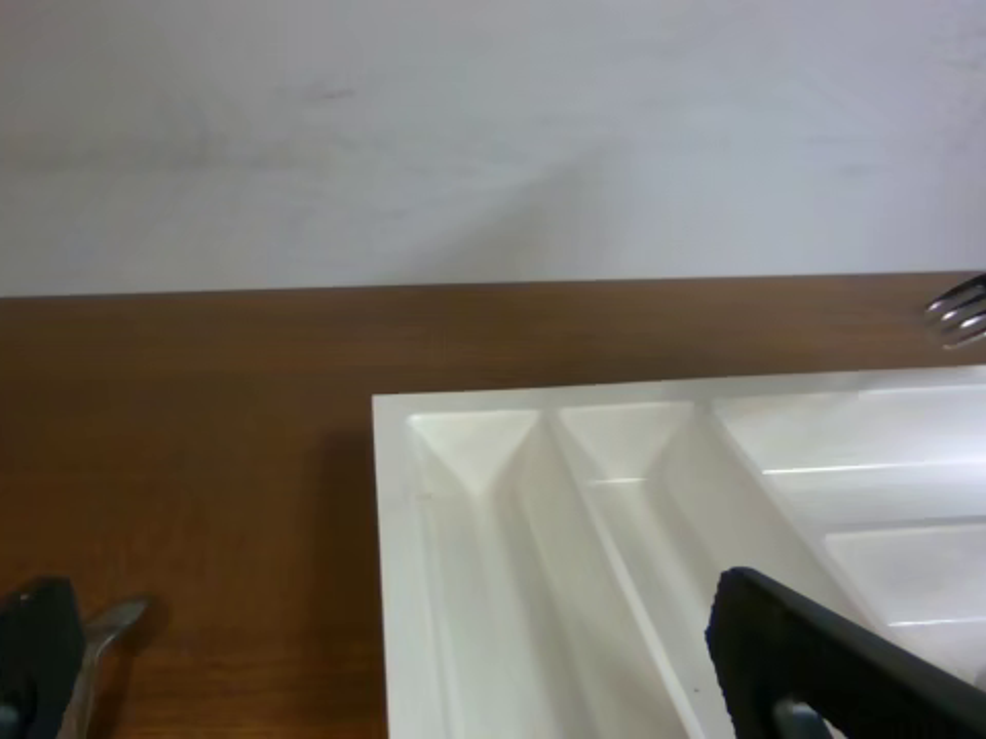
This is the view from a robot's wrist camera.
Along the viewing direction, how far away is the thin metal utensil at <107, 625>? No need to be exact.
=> 29 cm
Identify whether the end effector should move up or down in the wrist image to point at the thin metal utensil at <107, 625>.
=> down
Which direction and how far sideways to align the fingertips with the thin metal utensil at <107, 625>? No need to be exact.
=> 13 cm to the left
